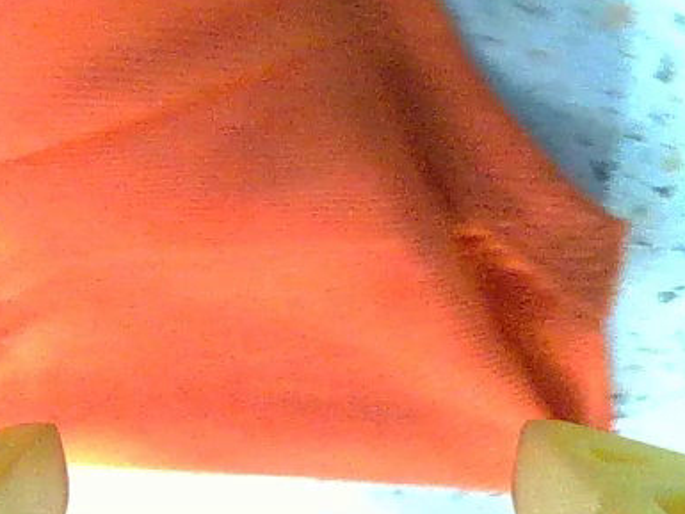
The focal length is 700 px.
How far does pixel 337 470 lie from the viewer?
149mm

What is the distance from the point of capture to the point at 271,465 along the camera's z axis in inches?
6.01

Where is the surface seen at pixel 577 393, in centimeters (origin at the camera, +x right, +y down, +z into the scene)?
(4.0, 2.3, 12.6)

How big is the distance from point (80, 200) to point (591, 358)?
0.09 m

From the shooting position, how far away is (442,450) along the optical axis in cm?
13.8

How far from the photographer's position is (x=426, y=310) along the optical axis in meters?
0.12

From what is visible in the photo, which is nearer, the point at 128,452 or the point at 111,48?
the point at 111,48

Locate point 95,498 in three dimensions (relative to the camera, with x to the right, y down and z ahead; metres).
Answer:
(-0.069, 0.067, 0.193)

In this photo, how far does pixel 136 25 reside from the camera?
0.10m

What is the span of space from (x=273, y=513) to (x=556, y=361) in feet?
0.28

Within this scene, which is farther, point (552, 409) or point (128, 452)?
point (128, 452)

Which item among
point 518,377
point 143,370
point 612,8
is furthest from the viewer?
point 143,370

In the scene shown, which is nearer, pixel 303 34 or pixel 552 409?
pixel 303 34

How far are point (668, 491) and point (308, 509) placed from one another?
108 millimetres

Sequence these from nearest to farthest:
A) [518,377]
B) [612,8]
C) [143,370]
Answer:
1. [612,8]
2. [518,377]
3. [143,370]

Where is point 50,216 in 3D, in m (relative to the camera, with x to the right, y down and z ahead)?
(-0.056, -0.008, 0.129)

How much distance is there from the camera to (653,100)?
0.10m

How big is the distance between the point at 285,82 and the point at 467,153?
3.0 cm

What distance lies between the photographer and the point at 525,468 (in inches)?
3.74

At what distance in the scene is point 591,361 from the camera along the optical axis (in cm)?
12.3

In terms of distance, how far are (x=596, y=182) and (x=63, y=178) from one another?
9.1 centimetres

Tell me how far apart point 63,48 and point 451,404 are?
0.301 feet

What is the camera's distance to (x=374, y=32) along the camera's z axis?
0.10m
